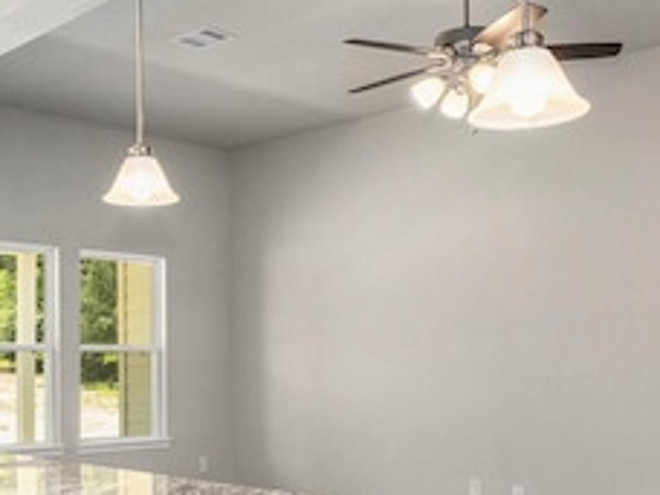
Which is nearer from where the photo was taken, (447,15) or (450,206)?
(447,15)

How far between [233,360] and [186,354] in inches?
18.9

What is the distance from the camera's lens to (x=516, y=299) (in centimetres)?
600

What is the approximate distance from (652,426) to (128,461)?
3.36 metres

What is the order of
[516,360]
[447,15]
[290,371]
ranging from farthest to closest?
[290,371]
[516,360]
[447,15]

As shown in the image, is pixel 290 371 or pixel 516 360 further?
pixel 290 371

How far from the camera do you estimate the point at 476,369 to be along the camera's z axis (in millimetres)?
6125

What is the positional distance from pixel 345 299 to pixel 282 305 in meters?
0.61

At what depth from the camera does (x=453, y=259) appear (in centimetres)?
628

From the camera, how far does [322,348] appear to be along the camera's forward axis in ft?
22.6

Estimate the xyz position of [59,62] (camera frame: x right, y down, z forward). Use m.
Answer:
(-1.47, -1.01, 5.07)

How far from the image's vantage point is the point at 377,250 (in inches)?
262

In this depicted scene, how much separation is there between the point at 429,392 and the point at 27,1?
4032mm

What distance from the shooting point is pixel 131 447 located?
21.5ft

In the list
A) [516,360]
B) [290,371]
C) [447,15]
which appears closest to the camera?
[447,15]

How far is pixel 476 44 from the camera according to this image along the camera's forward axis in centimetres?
372

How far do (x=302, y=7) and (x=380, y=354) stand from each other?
9.11 ft

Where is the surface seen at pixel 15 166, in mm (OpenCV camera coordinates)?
(-2064, -545, 6029)

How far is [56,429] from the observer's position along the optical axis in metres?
6.15

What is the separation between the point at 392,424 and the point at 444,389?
0.46 m

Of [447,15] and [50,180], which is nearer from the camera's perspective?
[447,15]

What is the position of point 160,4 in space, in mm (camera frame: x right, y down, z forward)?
(-780, -1091, 4341)

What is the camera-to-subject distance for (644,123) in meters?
5.62
